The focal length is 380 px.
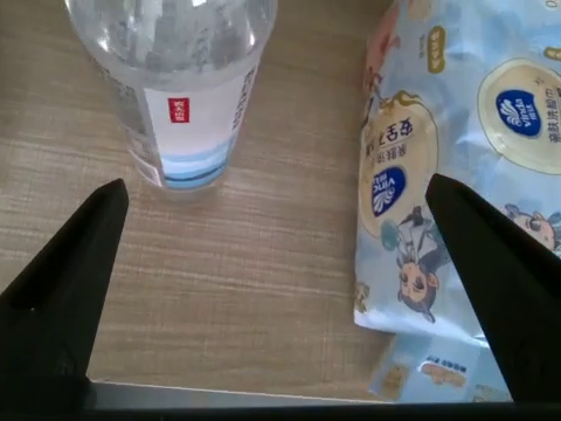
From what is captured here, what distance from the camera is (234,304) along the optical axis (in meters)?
0.24

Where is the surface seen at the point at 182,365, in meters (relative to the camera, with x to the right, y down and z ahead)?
(-0.060, 0.095, 0.230)

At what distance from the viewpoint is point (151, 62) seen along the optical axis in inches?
3.89

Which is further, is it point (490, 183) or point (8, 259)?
point (8, 259)

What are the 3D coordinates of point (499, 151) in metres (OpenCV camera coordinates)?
(0.096, -0.026, 0.177)

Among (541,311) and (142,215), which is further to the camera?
(142,215)

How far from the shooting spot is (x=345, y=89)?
0.30 meters

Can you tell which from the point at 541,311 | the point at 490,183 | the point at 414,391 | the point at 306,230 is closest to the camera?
the point at 541,311

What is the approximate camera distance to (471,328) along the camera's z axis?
0.566 feet

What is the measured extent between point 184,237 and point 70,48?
6.07 inches

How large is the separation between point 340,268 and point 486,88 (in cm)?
13.7

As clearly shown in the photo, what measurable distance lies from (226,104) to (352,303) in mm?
182

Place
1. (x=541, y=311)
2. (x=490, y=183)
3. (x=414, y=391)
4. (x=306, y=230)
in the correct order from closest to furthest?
(x=541, y=311)
(x=490, y=183)
(x=414, y=391)
(x=306, y=230)

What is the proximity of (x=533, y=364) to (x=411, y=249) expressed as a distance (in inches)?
4.53

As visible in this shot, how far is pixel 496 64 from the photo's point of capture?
190mm

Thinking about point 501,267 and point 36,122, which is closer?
point 501,267

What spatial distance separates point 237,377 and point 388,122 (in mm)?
180

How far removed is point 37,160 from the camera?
233 mm

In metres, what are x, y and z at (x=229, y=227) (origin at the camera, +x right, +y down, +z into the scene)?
(-0.034, 0.011, 0.255)

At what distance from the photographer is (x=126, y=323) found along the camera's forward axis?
0.23 metres

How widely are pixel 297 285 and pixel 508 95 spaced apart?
0.516 feet

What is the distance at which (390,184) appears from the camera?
0.719 feet

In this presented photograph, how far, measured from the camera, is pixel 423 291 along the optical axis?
0.610 feet
